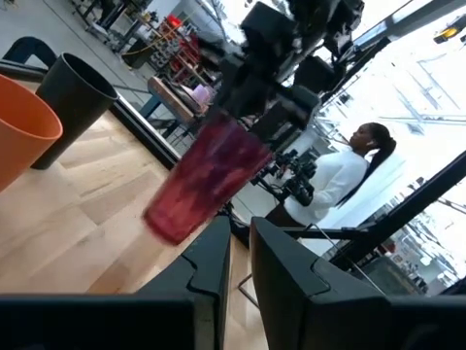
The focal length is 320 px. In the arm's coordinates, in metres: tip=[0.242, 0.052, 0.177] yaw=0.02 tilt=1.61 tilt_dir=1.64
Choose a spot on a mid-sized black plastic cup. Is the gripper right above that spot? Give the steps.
Mid-sized black plastic cup: pixel (76, 91)
Where the gripper would land: below the picture
Offset right in the picture ≈ -0.147 m
Offset up in the picture ≈ 0.251 m
Picture right, in the arm's axes = (cos(yaw), sin(yaw)) = (cos(0.02), sin(0.02)) = (1.000, 0.020)
Picture up, in the arm's axes = (-sin(yaw), cos(yaw)) = (-0.020, 1.000)
Move = offset right × picture right + offset up × picture up = -0.147 × (1.000, 0.020) + 0.251 × (-0.020, 1.000) = (-0.152, 0.248) m
Goal = tip + move = (0.242, 0.052) + (-0.152, 0.248) = (0.090, 0.300) m
Distance to move = √((-0.152)² + 0.248²) = 0.291 m
Lined up (within 0.02 m)? 0.291 ≥ 0.02, so no
